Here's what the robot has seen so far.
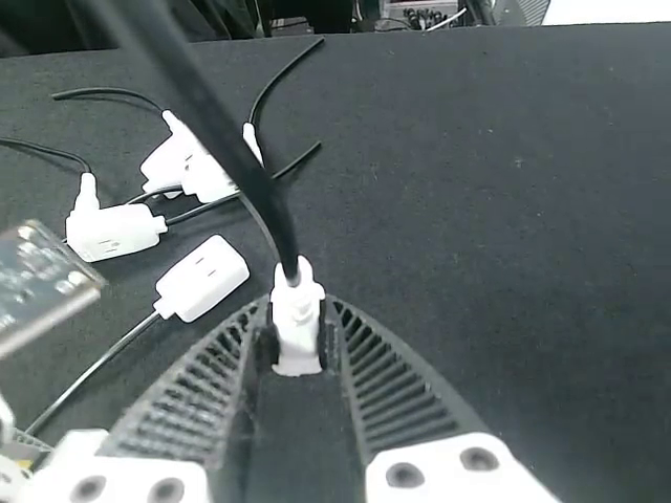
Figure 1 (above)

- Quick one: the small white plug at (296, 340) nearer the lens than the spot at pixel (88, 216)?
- yep
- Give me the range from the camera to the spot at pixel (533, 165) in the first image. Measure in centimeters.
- ~32.8 centimetres
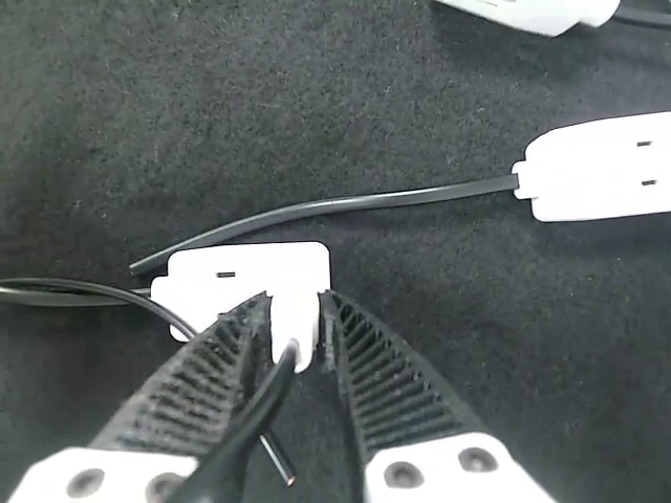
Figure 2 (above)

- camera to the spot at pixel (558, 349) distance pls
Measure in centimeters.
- ~15.7 centimetres
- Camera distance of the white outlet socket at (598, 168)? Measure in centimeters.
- ~14.2 centimetres
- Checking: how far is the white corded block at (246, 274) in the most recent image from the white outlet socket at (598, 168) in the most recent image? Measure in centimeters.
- ~10.8 centimetres
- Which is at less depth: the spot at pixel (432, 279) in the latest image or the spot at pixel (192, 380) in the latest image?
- the spot at pixel (192, 380) in the latest image
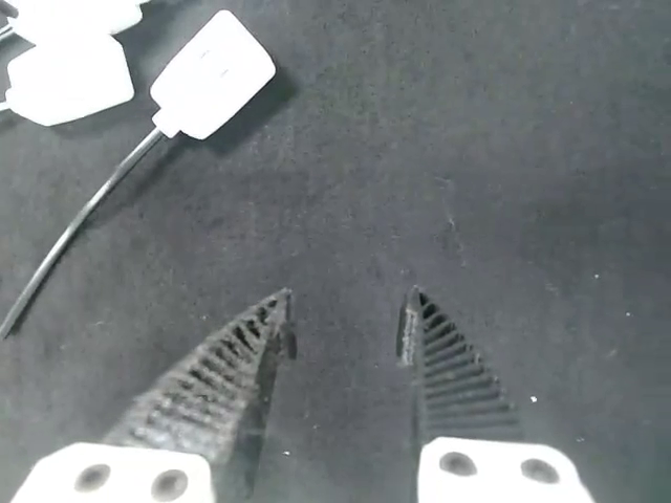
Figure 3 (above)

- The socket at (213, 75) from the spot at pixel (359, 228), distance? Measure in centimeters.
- ~8.9 centimetres
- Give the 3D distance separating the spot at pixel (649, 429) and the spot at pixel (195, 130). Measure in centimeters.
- ~22.7 centimetres
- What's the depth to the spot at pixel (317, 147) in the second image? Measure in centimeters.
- ~16.3 centimetres
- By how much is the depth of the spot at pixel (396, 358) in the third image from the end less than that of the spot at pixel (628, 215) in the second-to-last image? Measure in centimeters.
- 5.7 centimetres
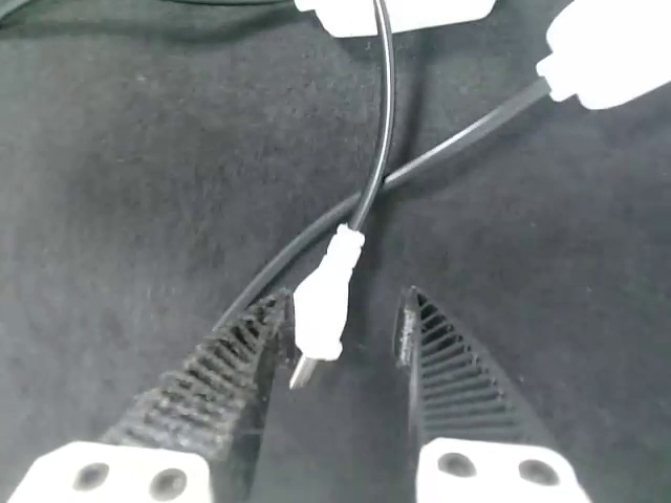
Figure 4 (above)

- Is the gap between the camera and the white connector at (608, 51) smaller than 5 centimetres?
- nope
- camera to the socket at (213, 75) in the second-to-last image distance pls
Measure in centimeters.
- ~19.9 centimetres
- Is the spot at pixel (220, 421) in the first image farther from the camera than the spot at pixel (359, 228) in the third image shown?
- nope
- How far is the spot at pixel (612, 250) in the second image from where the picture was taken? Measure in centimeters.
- ~15.8 centimetres
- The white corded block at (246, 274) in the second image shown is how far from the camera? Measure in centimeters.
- ~13.7 centimetres
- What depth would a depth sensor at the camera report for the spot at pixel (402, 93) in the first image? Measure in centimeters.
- ~37.4 centimetres
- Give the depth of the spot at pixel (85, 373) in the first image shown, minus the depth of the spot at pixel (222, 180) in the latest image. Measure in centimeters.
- 10.4 centimetres
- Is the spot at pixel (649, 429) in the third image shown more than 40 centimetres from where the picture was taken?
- nope
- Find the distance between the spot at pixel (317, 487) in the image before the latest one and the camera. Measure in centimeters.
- ~21.2 centimetres
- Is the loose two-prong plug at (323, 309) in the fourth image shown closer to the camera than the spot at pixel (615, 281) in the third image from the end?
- yep
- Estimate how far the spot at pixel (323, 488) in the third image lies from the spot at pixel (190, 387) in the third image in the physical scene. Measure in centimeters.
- ~14.4 centimetres
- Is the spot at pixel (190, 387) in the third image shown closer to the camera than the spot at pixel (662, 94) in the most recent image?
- yep
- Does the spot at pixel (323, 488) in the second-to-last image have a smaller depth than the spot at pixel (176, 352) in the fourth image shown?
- nope
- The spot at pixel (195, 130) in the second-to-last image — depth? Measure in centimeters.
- ~20.8 centimetres
